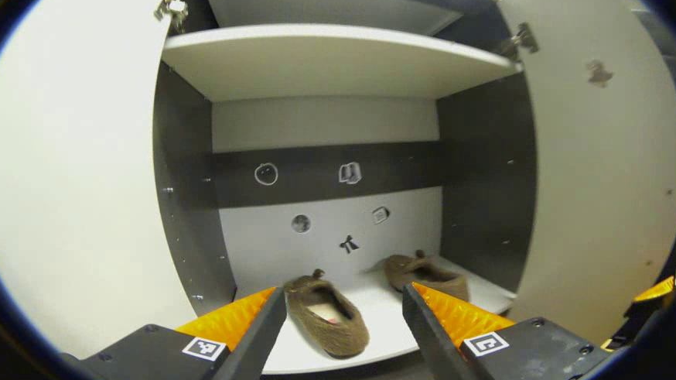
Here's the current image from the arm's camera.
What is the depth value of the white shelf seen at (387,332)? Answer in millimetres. about 339 mm
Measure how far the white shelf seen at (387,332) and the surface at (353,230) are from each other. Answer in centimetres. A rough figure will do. about 27 cm
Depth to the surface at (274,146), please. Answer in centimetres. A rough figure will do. about 48 cm
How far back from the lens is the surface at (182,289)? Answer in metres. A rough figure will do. about 0.20 m
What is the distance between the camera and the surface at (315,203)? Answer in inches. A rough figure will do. about 20 in
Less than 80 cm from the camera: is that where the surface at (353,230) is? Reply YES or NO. YES
